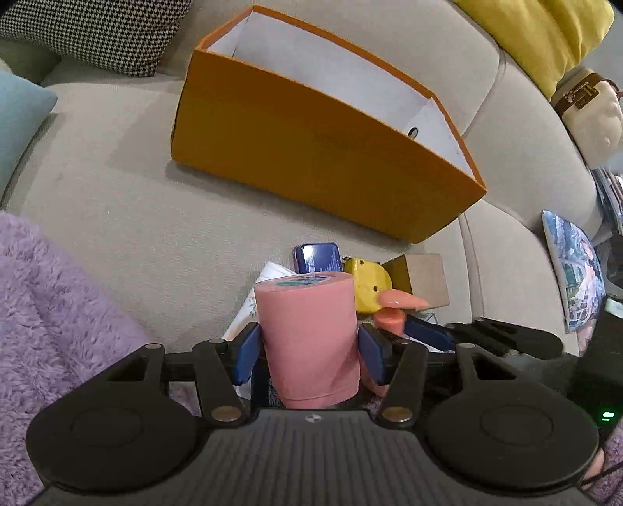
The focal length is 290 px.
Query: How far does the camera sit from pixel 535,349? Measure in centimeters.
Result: ~15.9 centimeters.
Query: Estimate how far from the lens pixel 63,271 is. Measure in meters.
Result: ~0.119 meters.
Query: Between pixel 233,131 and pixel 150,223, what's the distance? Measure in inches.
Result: ~4.1 inches.
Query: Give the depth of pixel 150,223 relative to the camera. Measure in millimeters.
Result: ~220 millimeters.
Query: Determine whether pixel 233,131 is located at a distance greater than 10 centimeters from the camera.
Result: Yes.
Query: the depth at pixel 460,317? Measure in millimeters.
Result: ~361 millimeters.
